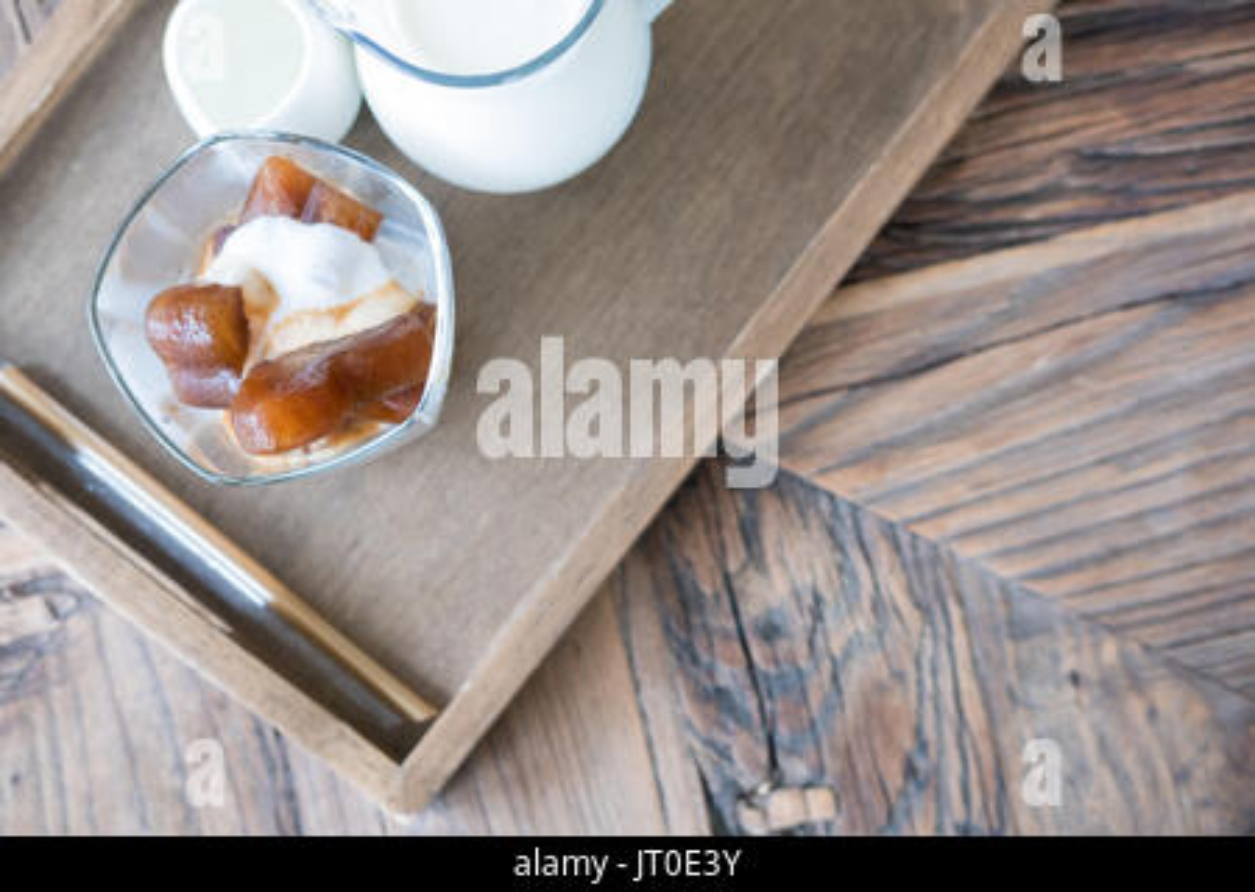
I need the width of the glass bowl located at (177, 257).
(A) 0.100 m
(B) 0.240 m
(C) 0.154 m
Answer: A
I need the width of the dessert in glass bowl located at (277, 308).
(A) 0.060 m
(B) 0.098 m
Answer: B
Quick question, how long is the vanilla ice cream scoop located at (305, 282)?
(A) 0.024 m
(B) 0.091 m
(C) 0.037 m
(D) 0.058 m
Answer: D
